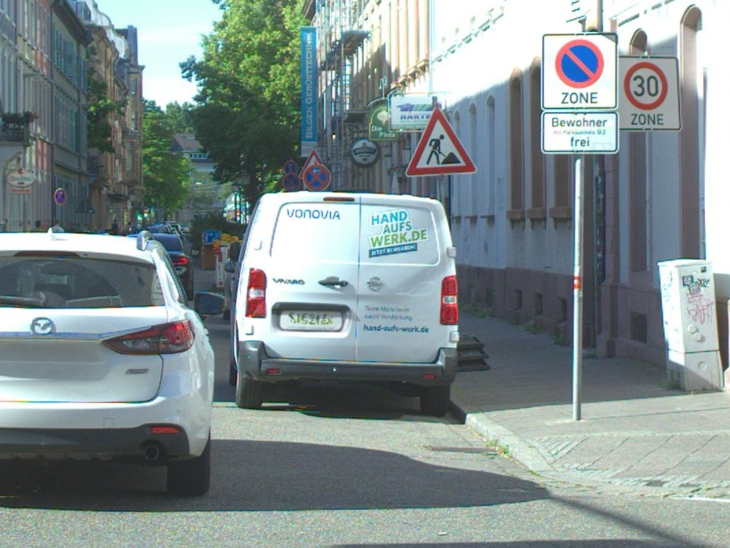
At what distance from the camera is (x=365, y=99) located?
6027 centimetres

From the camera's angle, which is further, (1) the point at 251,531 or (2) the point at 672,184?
(2) the point at 672,184

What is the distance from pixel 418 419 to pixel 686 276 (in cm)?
506

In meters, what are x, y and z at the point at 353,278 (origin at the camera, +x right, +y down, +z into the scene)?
(-0.10, 0.04, 19.58)

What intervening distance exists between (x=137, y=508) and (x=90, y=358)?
2.92 feet

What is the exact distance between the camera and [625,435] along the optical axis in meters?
17.1

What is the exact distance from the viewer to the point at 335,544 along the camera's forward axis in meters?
11.1

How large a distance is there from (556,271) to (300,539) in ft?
71.5

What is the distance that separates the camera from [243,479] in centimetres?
1436

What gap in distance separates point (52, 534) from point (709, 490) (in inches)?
173

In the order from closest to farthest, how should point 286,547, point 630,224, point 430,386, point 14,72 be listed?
point 286,547, point 430,386, point 630,224, point 14,72

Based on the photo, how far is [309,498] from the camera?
1336 centimetres

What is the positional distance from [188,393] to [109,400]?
41 cm

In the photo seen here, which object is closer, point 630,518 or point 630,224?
point 630,518

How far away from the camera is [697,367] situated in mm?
20962

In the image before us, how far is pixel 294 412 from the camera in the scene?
20.0 m

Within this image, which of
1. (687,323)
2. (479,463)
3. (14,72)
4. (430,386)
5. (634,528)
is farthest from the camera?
(14,72)

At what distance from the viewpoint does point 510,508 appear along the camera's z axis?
42.4 ft

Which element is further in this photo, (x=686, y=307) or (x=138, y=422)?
(x=686, y=307)

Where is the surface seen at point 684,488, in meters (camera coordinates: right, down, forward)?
(1.91, 1.28, 14.25)

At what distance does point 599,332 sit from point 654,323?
12.8ft

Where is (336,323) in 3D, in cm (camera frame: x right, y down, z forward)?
(-24, 41, 1969)

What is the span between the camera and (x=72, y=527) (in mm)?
11620
